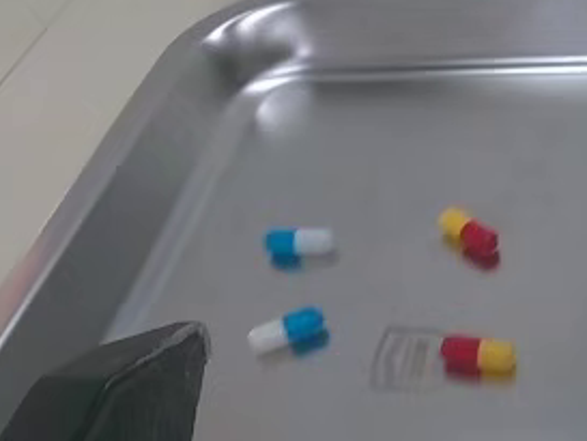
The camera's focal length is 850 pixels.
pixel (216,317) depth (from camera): 253 mm
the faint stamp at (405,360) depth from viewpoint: 222 mm
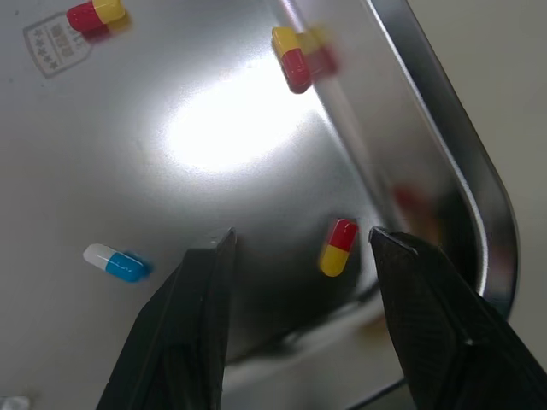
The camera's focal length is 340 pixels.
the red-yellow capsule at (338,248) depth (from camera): 114 mm
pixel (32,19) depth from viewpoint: 122 mm
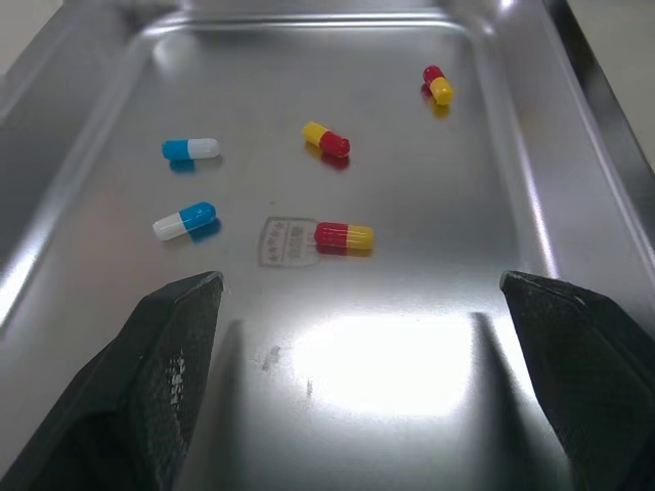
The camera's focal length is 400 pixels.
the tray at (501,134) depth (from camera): 153 mm
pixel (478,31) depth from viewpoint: 187 mm
